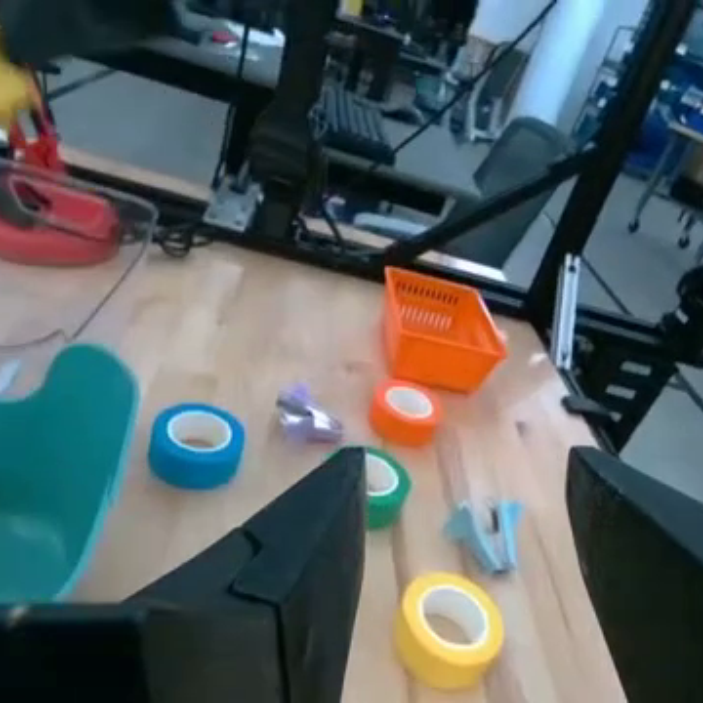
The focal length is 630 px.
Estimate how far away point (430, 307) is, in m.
0.732
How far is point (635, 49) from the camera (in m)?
0.698
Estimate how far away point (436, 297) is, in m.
0.730
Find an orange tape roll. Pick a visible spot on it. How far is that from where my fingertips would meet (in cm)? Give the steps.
Where the fingertips would meet: pixel (464, 468), depth ≈ 11.0 cm
Orange tape roll: pixel (407, 413), depth ≈ 53.3 cm
Ahead = object depth − fingertip depth = 53.3 − 11.0 = 42.3 cm
Right of the fingertips ≈ -0.9 cm
Down from the fingertips ≈ 2.8 cm
Total distance = √(ahead² + right² + down²) = √(42.3² + (-0.9)² + 2.8²) = 42.4 cm
